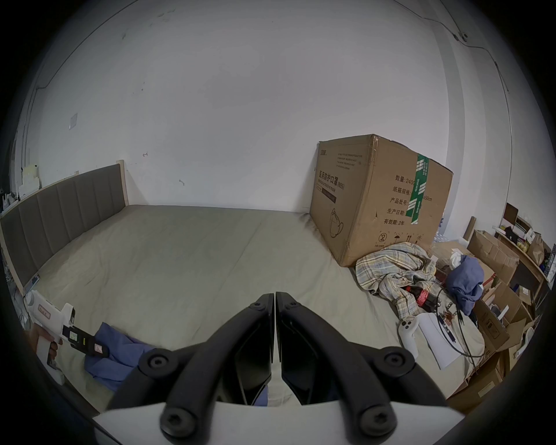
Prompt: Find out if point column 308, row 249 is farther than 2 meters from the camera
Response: no

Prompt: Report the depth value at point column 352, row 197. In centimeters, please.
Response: approx. 56.5 centimeters

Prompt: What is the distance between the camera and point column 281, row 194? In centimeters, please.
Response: approx. 111.4 centimeters

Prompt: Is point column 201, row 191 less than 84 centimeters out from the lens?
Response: no

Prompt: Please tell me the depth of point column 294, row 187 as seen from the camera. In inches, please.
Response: approx. 43.3 inches

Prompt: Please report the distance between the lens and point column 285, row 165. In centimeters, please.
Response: approx. 103.5 centimeters

